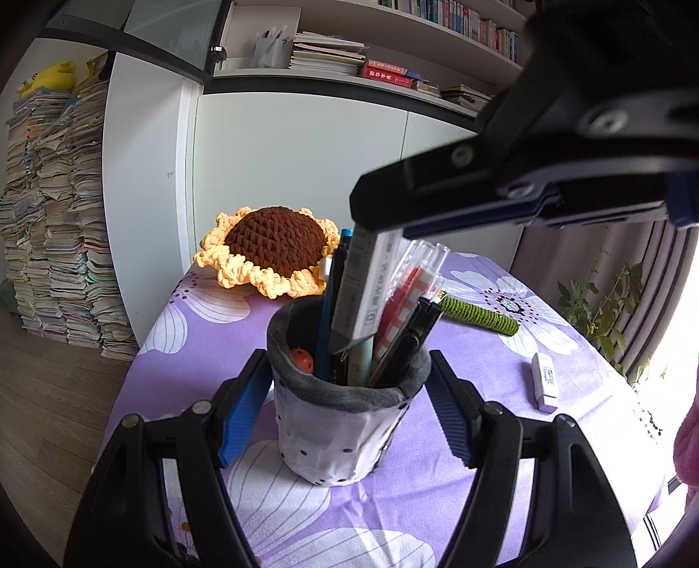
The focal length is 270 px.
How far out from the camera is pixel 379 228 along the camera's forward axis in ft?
0.23

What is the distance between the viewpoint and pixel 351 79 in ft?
1.66

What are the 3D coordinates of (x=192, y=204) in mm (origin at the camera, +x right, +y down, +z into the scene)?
(-388, -197, 550)

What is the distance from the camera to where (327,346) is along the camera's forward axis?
105mm

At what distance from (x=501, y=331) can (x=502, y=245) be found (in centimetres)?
66.8

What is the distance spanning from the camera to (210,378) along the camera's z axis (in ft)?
0.60

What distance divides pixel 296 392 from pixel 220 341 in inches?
6.95

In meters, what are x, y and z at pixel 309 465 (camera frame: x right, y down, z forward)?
(-0.021, 0.089, 0.110)

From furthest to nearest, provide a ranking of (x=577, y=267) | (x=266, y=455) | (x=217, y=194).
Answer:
(x=577, y=267)
(x=217, y=194)
(x=266, y=455)

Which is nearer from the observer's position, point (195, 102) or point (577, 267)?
point (195, 102)

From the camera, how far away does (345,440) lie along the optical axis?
0.299 feet

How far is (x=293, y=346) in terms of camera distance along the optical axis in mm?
113

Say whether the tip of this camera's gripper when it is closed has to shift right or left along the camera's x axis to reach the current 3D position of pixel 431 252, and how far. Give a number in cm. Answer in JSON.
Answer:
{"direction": "right", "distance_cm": 3.4}

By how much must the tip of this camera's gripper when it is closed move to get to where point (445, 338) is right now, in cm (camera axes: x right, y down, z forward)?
(10.3, 2.3, 14.6)

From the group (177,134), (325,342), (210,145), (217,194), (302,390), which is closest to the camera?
(302,390)

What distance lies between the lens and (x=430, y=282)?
0.10 meters

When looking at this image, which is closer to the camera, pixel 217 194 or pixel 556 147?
pixel 556 147

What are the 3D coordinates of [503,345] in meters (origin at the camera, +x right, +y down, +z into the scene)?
(0.180, 0.070, 0.274)

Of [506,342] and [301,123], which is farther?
[301,123]

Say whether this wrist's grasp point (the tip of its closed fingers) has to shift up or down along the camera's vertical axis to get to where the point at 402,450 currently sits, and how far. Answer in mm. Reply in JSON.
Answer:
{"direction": "down", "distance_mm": 77}

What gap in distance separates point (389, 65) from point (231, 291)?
0.64 metres

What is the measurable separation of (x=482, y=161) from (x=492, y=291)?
412mm

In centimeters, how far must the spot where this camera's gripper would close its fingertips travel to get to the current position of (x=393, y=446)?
8.4

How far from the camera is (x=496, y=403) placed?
2.88 inches

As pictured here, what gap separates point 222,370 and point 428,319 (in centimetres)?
17.5

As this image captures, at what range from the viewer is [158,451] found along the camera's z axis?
5.5 centimetres

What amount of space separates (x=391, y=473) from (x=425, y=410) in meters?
0.06
